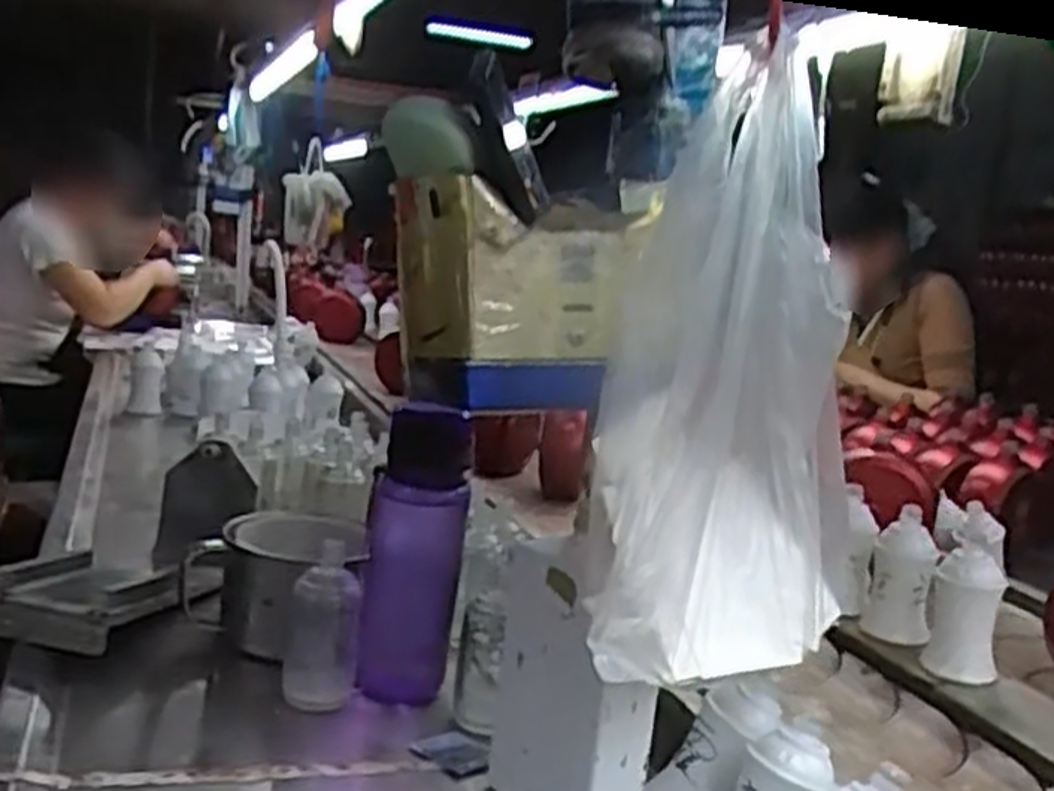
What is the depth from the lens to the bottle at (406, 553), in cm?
82.1
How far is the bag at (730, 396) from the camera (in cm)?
54.1
